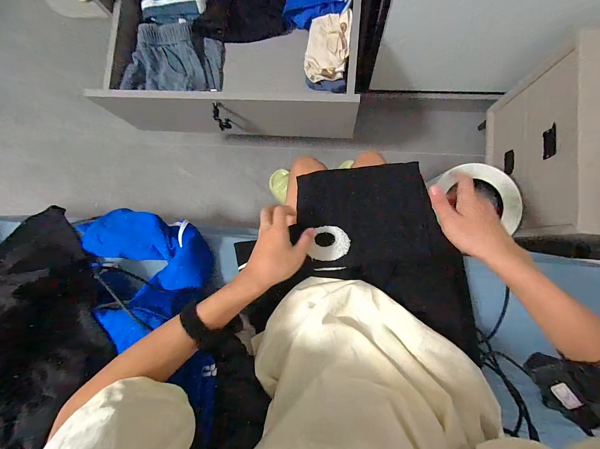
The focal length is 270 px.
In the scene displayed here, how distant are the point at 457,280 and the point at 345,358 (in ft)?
0.858

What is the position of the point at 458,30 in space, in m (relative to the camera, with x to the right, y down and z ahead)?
(0.505, -0.617, 0.847)

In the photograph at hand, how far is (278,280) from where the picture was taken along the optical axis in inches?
14.78

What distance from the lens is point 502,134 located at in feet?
2.911

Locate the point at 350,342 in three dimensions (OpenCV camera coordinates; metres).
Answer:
(0.077, 0.180, 0.405)

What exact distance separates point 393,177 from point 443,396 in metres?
0.355

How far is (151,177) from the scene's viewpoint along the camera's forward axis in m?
1.295

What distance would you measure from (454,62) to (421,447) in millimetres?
1075

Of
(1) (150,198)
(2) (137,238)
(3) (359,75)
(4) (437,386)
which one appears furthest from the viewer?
(1) (150,198)

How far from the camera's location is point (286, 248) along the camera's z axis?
0.387m

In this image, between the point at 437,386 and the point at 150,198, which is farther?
the point at 150,198

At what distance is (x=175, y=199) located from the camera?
50.21 inches

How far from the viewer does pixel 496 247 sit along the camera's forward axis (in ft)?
1.090

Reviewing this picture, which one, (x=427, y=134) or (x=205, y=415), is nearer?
(x=205, y=415)

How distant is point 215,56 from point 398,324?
852 mm

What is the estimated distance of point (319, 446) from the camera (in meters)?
0.303

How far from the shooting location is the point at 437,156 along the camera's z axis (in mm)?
1068

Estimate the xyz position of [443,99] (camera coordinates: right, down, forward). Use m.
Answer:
(0.528, -0.462, 0.980)

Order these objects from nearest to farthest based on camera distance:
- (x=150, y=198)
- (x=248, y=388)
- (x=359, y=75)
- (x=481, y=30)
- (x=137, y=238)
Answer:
(x=248, y=388) < (x=137, y=238) < (x=481, y=30) < (x=359, y=75) < (x=150, y=198)

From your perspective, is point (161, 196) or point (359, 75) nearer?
point (359, 75)

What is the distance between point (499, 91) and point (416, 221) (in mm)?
723

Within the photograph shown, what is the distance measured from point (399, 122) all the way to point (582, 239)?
0.680 m

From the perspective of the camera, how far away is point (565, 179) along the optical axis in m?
0.633
